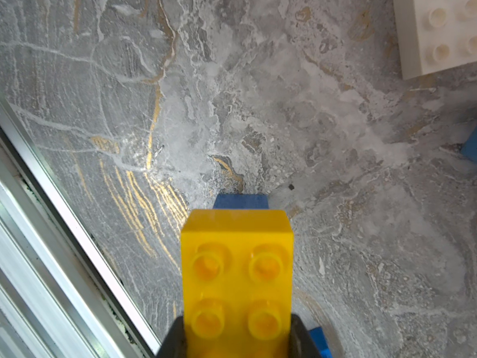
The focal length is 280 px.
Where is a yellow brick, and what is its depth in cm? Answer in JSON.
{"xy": [236, 245], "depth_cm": 7.6}
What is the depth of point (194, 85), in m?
0.17
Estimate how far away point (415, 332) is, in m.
0.19
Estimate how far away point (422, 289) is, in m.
0.18
